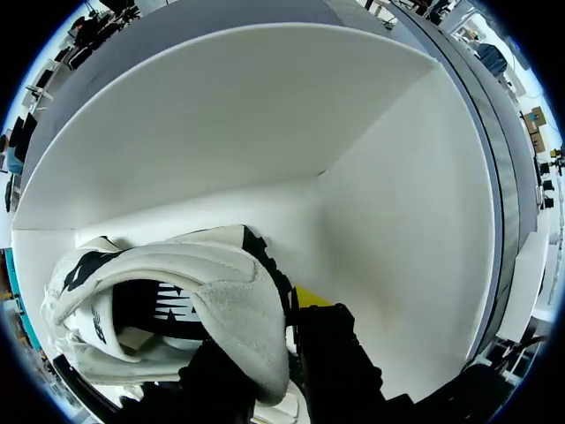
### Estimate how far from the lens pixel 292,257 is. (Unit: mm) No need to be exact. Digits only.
162

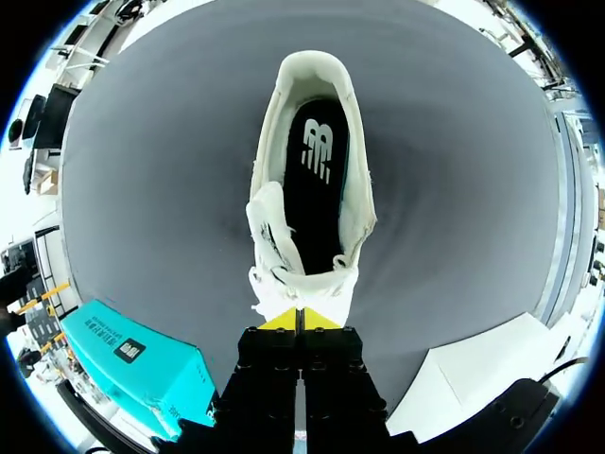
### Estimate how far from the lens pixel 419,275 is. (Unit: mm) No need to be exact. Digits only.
224

